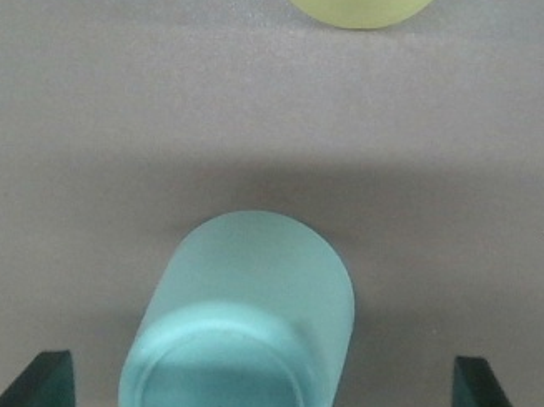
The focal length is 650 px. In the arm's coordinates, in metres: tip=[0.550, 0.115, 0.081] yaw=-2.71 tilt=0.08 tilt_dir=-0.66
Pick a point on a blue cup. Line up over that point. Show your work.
Blue cup: at (232, 369)
Spot straight below the gripper: (270, 370)
Offset right in the picture ≈ -0.010 m
Offset up in the picture ≈ 0.000 m
Picture right, in the arm's axes = (cos(yaw), sin(yaw)) = (cos(-2.71), sin(-2.71)) = (-0.908, -0.418)
Picture up, in the arm's axes = (-sin(yaw), cos(yaw)) = (0.418, -0.908)
Move = offset right × picture right + offset up × picture up = -0.010 × (-0.908, -0.418) + 0.000 × (0.418, -0.908) = (0.009, 0.004) m
New position = tip + move = (0.550, 0.115) + (0.009, 0.004) = (0.559, 0.119) m
Length of the move = √(0.009² + 0.004²) = 0.010 m
Lined up before the move (within 0.02 m)? 0.010 < 0.02, so yes
